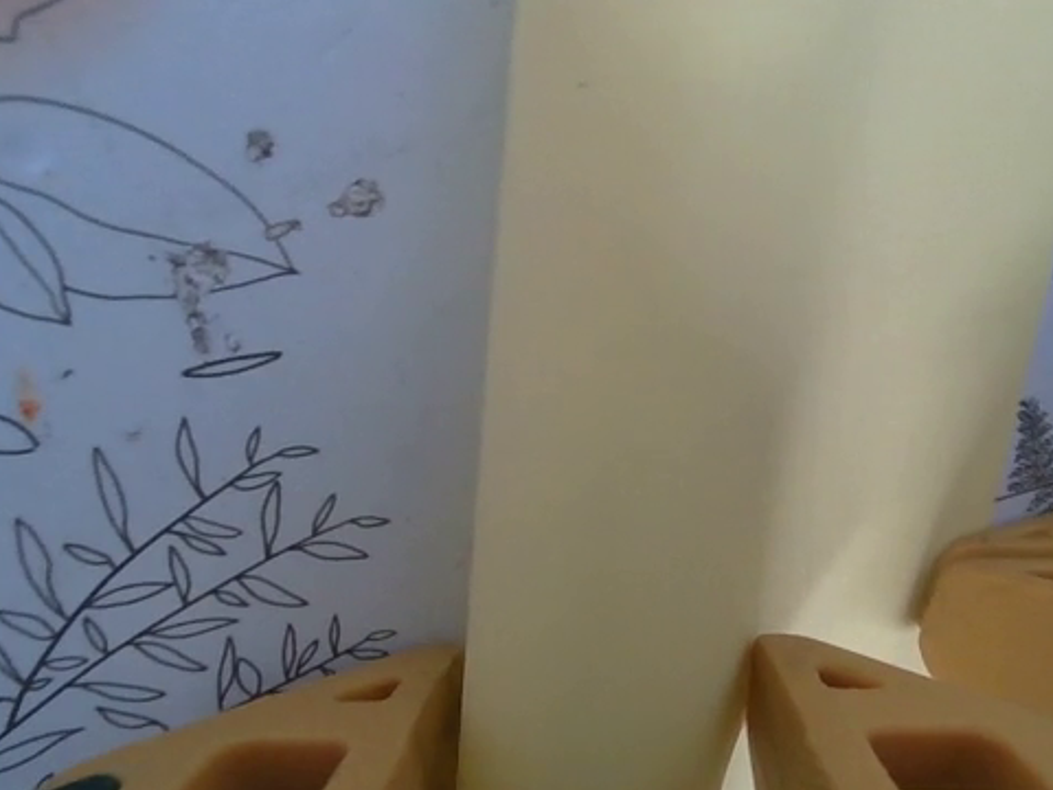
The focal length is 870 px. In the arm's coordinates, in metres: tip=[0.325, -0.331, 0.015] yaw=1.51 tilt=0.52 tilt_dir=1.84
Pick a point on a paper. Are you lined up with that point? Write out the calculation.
Paper: pixel (200, 64)
Where the gripper would land: (607, 682)
Offset right in the image ≈ -0.032 m
Offset up in the image ≈ 0.064 m
Image right, in the arm's axes = (cos(yaw), sin(yaw)) = (cos(1.51), sin(1.51)) = (0.061, 0.998)
Image up, in the arm's axes = (-sin(yaw), cos(yaw)) = (-0.998, 0.061)
Move = offset right × image right + offset up × image up = -0.032 × (0.061, 0.998) + 0.064 × (-0.998, 0.061) = (-0.066, -0.028) m
New position = tip + move = (0.325, -0.331) + (-0.066, -0.028) = (0.259, -0.359) m
Distance to move = √((-0.066)² + (-0.028)²) = 0.072 m
Lined up (within 0.02 m)? 0.072 ≥ 0.02, so no
